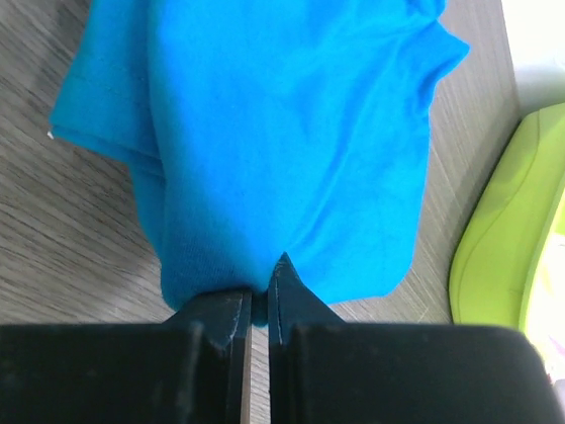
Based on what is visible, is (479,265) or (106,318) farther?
(479,265)

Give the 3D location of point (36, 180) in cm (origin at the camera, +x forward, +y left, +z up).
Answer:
(12.8, 8.2, 1.0)

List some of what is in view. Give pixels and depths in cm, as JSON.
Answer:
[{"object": "blue t-shirt", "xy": [277, 119], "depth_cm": 17.1}]

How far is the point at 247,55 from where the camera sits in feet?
0.519

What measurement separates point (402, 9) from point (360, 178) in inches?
4.13

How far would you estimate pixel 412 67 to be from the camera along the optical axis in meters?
0.261

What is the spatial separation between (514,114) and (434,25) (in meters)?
0.302

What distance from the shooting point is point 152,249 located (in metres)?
0.162

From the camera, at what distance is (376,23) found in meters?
0.221

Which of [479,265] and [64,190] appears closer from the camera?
[64,190]

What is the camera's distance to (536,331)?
0.409m

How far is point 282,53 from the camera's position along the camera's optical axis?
0.176 m

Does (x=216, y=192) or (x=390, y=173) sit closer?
(x=216, y=192)

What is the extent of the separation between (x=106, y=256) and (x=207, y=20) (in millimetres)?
95

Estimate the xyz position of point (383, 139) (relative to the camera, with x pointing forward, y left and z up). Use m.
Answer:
(0.243, -0.061, 0.044)

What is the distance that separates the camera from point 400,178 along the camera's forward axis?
9.92 inches

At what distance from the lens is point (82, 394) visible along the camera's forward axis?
3.0cm

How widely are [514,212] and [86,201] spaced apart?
0.383 m
